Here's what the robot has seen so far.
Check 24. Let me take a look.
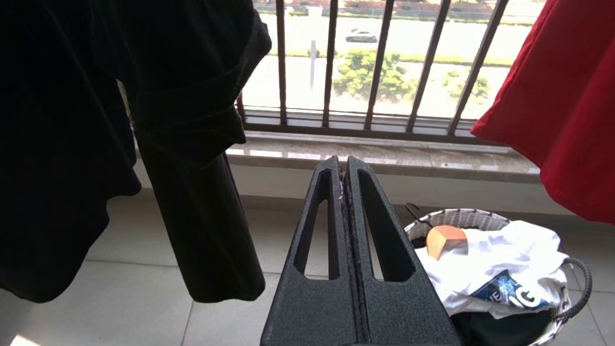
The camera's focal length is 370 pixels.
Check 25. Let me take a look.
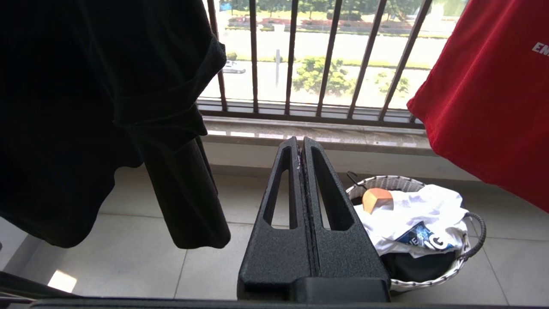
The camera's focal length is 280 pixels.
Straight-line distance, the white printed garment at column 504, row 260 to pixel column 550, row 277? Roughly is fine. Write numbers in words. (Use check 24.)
four inches

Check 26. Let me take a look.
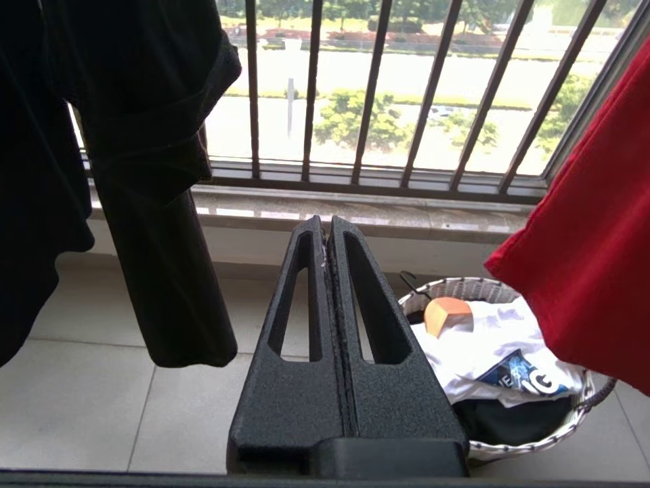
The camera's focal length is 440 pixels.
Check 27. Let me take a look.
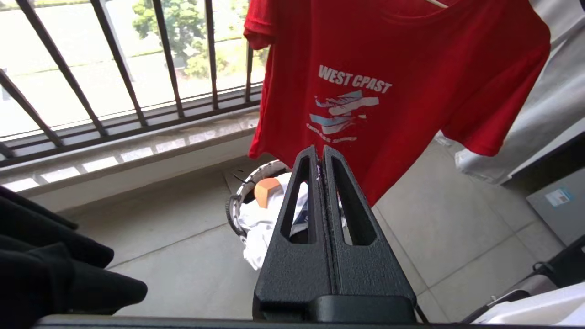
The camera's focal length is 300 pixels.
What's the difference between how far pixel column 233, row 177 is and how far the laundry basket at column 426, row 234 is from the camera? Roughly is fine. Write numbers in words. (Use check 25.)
twenty-four inches

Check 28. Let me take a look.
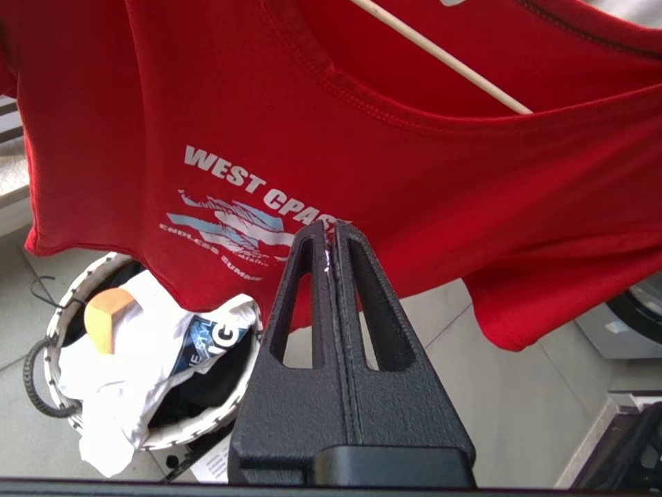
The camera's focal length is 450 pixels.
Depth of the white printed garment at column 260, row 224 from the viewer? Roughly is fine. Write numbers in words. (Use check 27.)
thirty-six inches

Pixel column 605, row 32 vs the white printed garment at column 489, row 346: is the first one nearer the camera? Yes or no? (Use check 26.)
no

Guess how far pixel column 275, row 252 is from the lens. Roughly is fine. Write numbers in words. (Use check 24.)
fifty-one inches

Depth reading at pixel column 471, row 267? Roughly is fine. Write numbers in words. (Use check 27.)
fifty-four inches

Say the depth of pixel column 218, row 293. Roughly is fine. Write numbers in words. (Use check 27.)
forty-six inches

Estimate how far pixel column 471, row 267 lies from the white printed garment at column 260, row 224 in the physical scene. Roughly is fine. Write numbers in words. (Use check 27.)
forty-three inches

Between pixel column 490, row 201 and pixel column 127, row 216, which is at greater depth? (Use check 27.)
pixel column 490, row 201

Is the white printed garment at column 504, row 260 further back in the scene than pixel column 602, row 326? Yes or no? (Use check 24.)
no

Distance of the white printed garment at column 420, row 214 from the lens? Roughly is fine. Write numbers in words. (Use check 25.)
thirty-three inches

